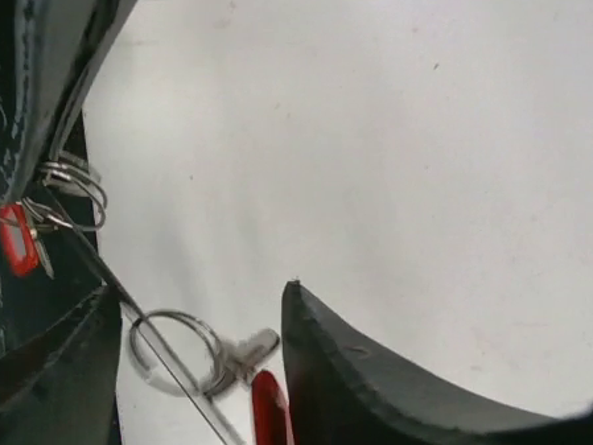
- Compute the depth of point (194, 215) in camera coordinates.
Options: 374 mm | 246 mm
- 374 mm
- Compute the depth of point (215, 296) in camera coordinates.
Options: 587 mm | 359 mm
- 359 mm
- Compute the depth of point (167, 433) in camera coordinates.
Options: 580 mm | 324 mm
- 324 mm
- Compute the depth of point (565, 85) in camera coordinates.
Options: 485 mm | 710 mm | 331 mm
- 485 mm
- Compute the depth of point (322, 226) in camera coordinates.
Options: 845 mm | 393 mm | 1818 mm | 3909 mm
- 393 mm
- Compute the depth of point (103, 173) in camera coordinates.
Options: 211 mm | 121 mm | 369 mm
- 369 mm
